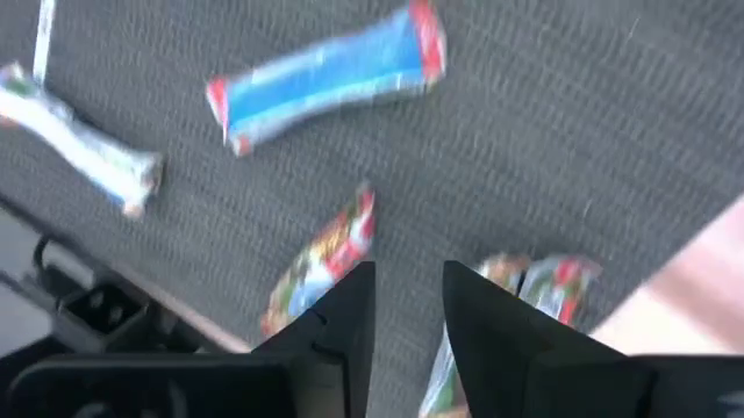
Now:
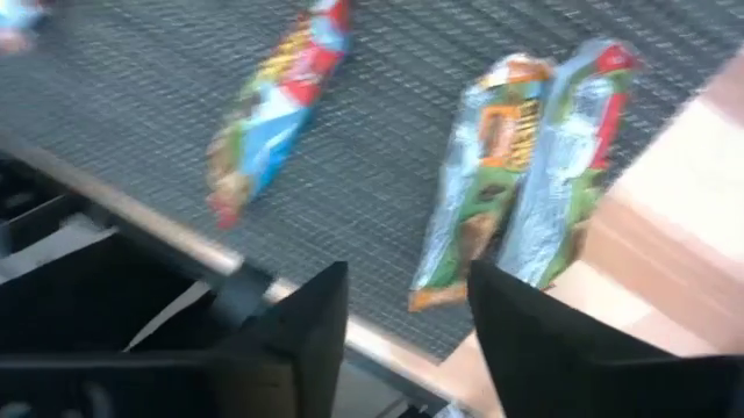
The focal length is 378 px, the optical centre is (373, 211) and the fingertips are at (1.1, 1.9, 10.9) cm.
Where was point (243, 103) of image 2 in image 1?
[297, 271]
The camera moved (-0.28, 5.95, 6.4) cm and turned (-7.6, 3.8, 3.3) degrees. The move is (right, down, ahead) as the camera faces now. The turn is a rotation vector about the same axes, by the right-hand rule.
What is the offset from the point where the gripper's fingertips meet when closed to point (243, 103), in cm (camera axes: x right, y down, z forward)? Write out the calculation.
In image 1: (297, 271)
Lens distortion: small
With the camera's turn undone = (297, 271) rotated by (7.6, -3.8, -3.3) degrees = (274, 226)
Parallax in y = 226 - 103 = 123 px
Pixels from centre = 226 - 211 = 15 px
Depth = (focal length · move down - pixels from centre · move ahead) / parallax = (378 · 5.95 - 15 · 6.4) / 123 = (2249.1 - 96) / 123 = 2153.1 / 123 = 17.5 cm
Right of the camera = (x - centre x) · depth / focal length = (243 - 373) · 17.5 / 378 = -6.0 cm
Down from the camera = (y - centre y) · depth / focal length = (103 - 211) · 17.5 / 378 = -5.0 cm
From the fingertips = (right, down, depth) - fingertips = (-6.0, -5.0, 17.5) - (1.1, 1.9, 10.9) = (-7.1, -6.9, 6.6) cm
If I closed now, would that point be between the fingertips? no
